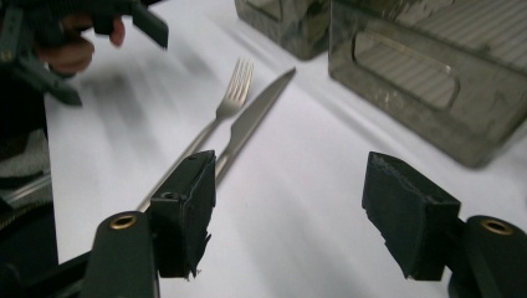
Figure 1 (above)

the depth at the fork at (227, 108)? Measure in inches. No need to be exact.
10 in
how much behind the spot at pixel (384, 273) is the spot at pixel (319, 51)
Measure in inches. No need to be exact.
5 in
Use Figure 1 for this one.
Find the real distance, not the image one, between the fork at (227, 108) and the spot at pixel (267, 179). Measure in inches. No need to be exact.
4 in
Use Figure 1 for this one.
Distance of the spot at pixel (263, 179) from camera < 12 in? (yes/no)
yes
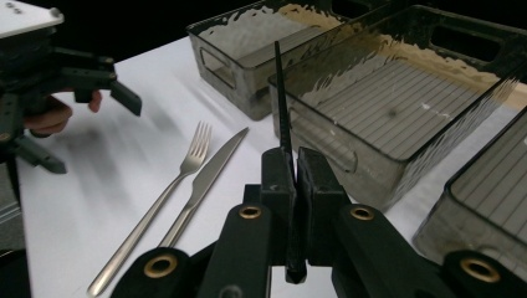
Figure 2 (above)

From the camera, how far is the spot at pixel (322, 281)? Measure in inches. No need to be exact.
8 in
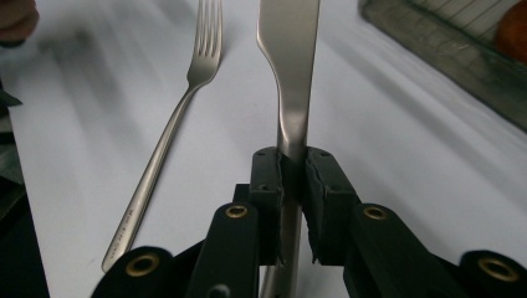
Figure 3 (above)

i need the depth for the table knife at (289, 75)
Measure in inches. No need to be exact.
3 in
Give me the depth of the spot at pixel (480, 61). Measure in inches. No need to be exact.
5 in
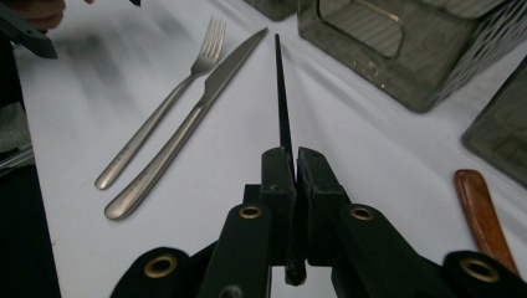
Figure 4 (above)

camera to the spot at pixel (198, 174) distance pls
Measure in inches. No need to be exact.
8 in
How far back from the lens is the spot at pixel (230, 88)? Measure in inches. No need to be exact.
10 in
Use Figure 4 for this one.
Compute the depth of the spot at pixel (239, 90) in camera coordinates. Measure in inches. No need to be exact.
10 in
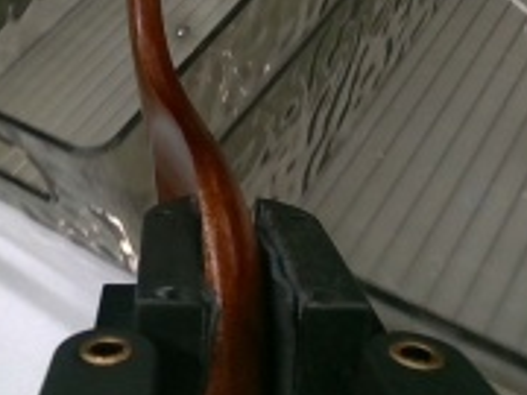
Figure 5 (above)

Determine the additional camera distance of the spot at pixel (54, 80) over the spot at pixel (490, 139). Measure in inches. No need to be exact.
2 in
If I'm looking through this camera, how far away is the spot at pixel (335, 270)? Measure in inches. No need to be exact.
3 in
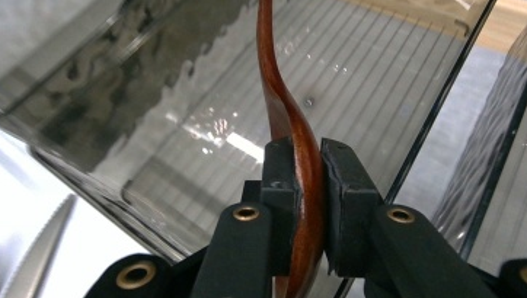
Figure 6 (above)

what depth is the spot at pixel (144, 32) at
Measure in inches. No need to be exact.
8 in
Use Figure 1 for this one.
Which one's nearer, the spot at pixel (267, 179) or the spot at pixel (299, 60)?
the spot at pixel (267, 179)
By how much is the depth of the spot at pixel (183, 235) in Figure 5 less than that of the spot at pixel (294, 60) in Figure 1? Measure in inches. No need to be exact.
8 in
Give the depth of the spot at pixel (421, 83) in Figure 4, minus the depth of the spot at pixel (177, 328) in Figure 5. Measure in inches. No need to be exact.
5 in
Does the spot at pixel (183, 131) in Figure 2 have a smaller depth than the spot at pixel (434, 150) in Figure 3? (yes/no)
no
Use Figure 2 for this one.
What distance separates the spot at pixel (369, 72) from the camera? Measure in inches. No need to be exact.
15 in
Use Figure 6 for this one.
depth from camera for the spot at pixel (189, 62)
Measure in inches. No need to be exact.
10 in
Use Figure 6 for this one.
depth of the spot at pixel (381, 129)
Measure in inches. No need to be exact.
8 in
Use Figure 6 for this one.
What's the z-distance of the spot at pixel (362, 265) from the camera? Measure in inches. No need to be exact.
3 in
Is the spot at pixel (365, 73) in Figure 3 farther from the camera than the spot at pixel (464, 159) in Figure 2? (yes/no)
no
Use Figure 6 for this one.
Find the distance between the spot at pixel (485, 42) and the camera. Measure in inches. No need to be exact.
9 in
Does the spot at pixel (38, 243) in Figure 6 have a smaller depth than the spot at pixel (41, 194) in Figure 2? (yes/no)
yes
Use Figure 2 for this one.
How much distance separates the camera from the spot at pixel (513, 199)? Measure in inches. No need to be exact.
9 in
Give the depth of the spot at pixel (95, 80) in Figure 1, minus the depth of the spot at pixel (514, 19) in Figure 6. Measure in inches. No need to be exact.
4 in
